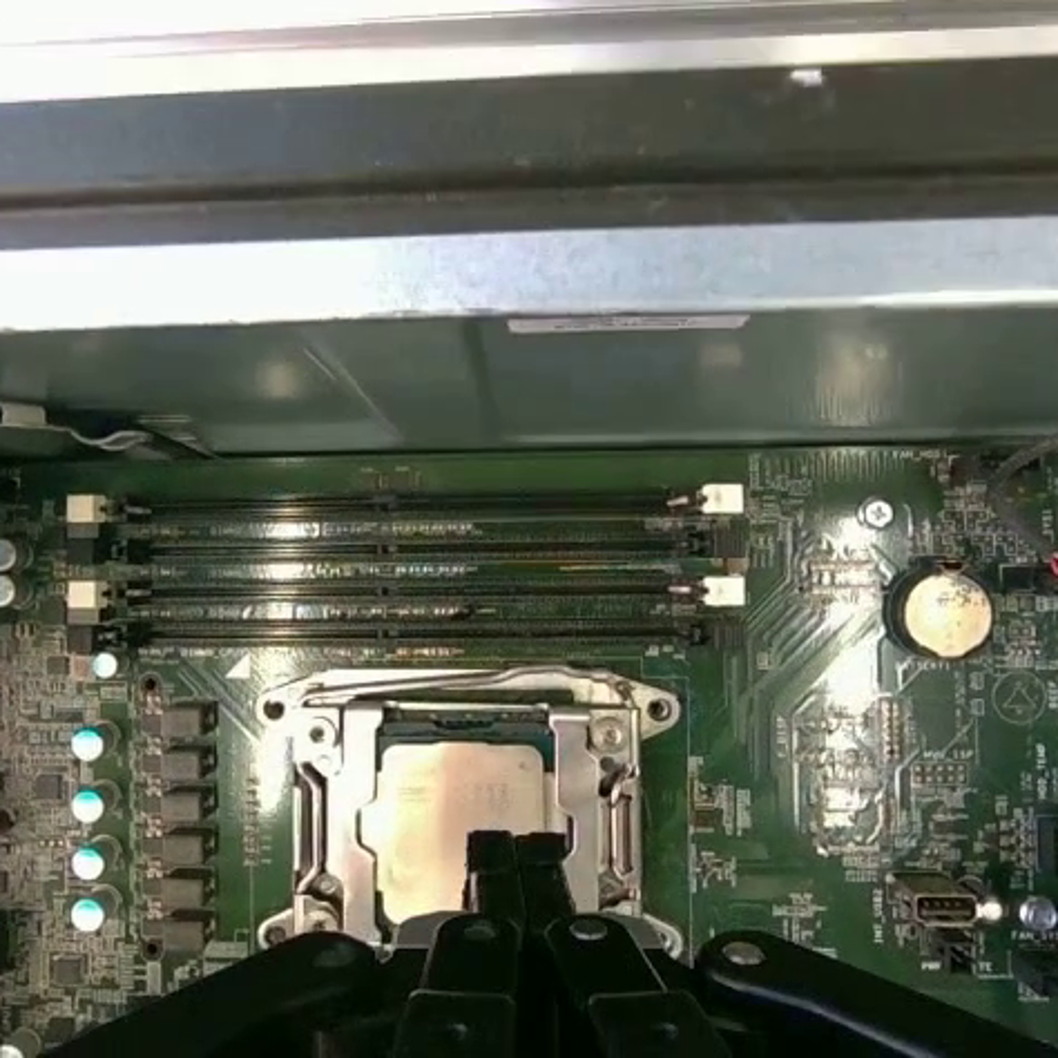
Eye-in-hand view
### From this photo, how wide is the coin battery near (934,610) (inches)?
0.9 inches

### How far is the cpu cover near (619,748) away from the coin battery near (934,610) (inches)?
3.1 inches

### How far back from the lens is the coin battery near (934,610) (inches)?
8.1 inches

